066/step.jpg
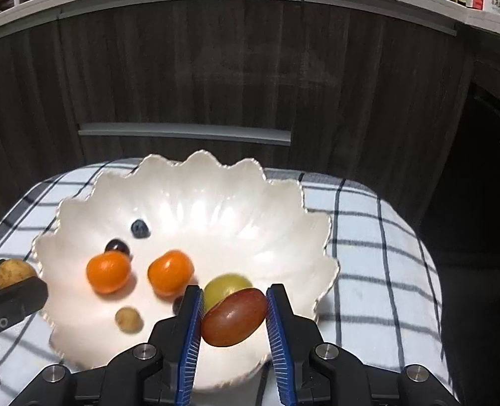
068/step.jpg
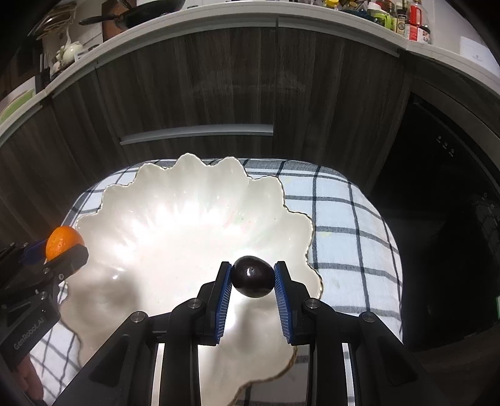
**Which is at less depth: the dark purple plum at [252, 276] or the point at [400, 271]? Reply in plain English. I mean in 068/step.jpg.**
Of the two, the dark purple plum at [252, 276] and the point at [400, 271], the one nearest the camera is the dark purple plum at [252, 276].

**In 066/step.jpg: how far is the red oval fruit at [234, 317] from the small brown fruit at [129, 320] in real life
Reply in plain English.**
The estimated distance from the red oval fruit at [234, 317] to the small brown fruit at [129, 320] is 175 mm.

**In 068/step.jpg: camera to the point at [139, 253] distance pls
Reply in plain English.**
The point at [139, 253] sits 221 mm from the camera.

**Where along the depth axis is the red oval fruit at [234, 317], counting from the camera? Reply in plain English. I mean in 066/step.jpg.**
From the lens, the red oval fruit at [234, 317] is about 107 mm away.

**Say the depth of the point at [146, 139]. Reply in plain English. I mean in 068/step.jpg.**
The point at [146, 139] has a depth from the camera of 582 mm.

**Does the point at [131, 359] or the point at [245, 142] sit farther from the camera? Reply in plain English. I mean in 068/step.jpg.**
Of the point at [131, 359] and the point at [245, 142], the more distant from the viewpoint is the point at [245, 142].

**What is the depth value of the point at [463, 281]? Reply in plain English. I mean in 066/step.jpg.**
The range from the camera to the point at [463, 281] is 720 mm.

